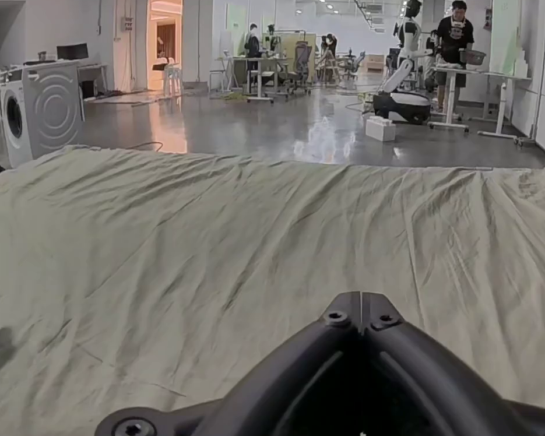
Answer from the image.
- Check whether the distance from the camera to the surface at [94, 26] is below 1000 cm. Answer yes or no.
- yes
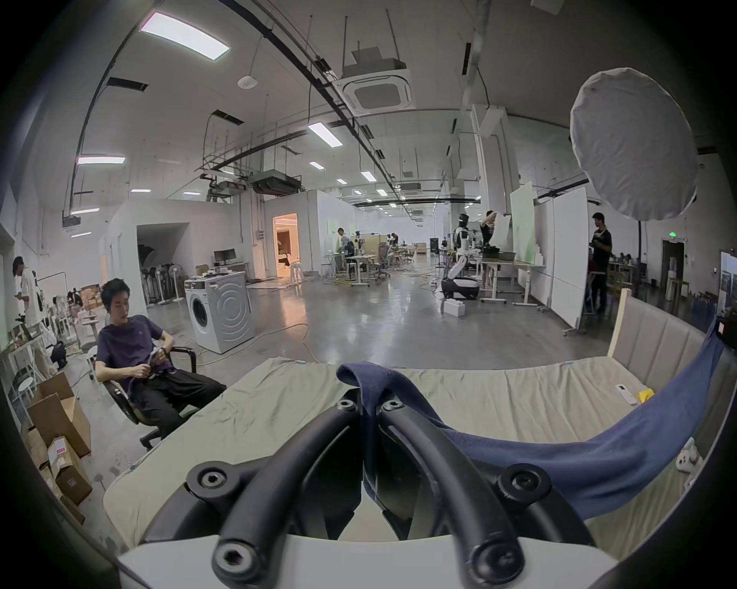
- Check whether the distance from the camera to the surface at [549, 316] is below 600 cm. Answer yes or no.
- yes
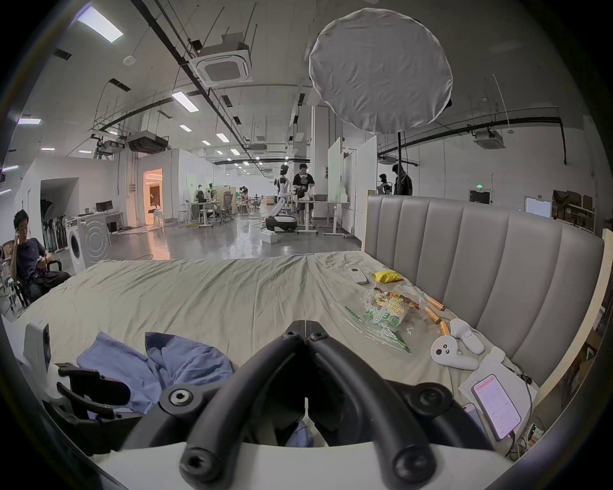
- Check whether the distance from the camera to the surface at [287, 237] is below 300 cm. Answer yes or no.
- no
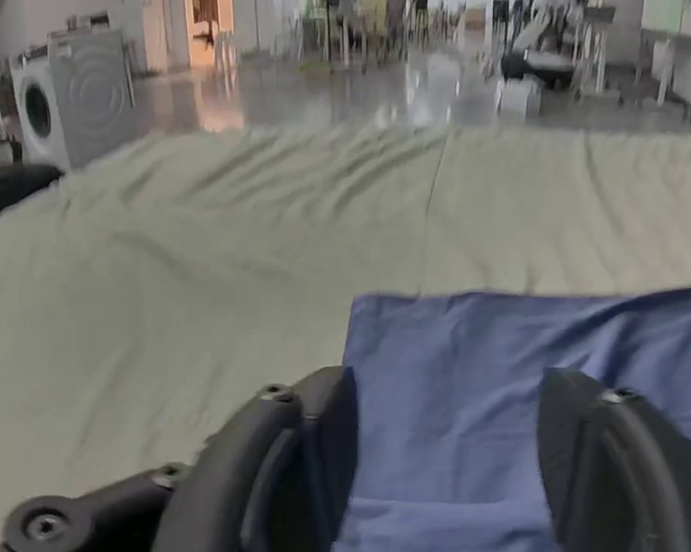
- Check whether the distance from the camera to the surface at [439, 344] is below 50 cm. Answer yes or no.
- yes
